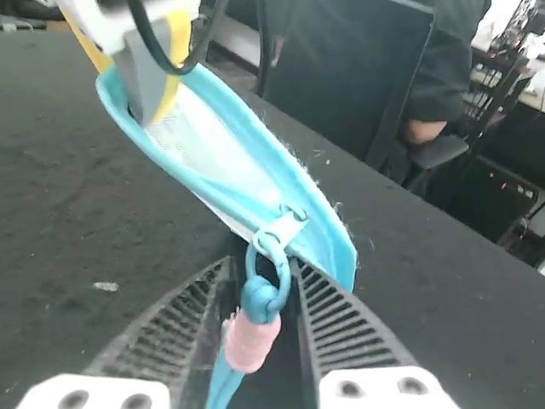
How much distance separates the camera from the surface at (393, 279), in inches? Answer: about 13.4 inches
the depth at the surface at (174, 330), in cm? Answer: about 9.5 centimetres
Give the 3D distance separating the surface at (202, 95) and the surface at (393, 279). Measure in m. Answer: about 0.253 metres
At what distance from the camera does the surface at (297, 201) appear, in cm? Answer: about 14.4 centimetres
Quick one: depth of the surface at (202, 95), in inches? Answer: about 6.3 inches
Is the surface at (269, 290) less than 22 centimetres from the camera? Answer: yes
